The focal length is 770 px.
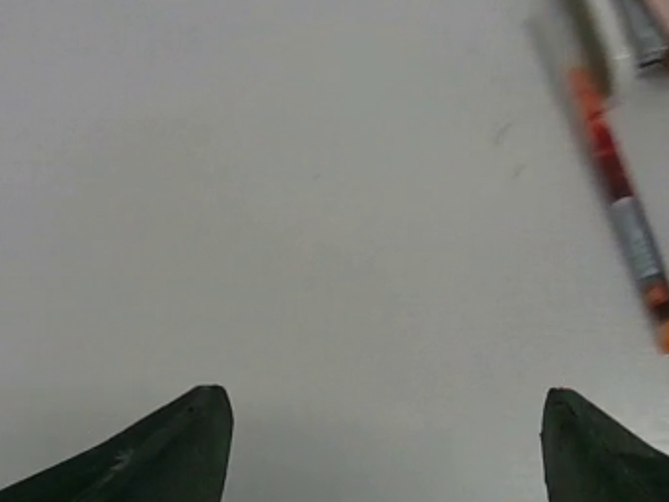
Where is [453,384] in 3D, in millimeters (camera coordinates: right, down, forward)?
(42, 48, 269)

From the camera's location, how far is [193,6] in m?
0.332

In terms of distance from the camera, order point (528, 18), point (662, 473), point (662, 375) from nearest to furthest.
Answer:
point (662, 473), point (662, 375), point (528, 18)

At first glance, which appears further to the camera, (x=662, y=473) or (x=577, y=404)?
(x=577, y=404)

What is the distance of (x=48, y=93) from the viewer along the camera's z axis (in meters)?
0.331

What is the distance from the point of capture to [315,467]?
0.881 ft

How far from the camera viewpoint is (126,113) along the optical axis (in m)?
0.323

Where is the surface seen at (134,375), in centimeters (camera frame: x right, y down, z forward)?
(-7.3, 4.6, 28.9)

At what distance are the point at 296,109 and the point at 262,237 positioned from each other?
0.054 metres

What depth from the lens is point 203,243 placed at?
0.986 ft

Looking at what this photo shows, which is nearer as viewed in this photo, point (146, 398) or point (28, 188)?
point (146, 398)

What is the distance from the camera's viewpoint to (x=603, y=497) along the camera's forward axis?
0.327 feet

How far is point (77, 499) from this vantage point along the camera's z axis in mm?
91

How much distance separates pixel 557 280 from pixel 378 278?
0.215 ft

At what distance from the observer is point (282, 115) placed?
0.311 meters

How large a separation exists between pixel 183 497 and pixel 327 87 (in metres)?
0.215

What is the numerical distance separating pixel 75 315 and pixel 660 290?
0.706 feet

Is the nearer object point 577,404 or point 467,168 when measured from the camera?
point 577,404

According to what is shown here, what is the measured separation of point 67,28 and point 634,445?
1.000ft

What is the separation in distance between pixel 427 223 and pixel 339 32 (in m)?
0.089

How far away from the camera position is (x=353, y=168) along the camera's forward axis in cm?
30.0

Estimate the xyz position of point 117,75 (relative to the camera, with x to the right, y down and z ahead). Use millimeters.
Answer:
(-87, -70, 328)

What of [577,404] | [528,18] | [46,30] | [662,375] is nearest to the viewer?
[577,404]
